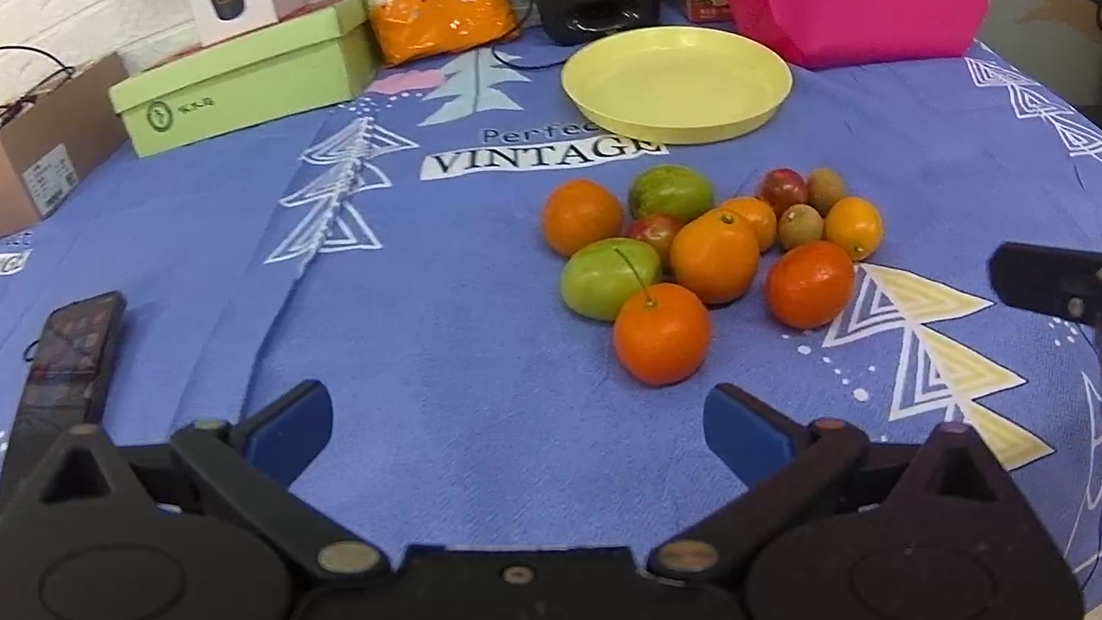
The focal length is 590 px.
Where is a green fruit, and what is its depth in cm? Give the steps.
Pixel: (604, 272)
Opposite edges: (570, 307), (643, 242)
Span in pixels = √((643 − 570)² + (307 − 242)²) = 98 px
Physical span ≈ 4.6 cm
Distance = focal length × physical span ÷ span in pixels = 590 × 4.6 ÷ 98 = 27.7 cm
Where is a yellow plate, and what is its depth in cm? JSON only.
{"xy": [669, 83], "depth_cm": 46.4}
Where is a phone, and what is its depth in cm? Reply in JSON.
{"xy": [73, 360], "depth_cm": 28.2}
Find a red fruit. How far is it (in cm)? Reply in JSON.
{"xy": [781, 188], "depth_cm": 29.7}
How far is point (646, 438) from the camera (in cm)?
21.6
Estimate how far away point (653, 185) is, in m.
0.310
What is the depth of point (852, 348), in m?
0.220
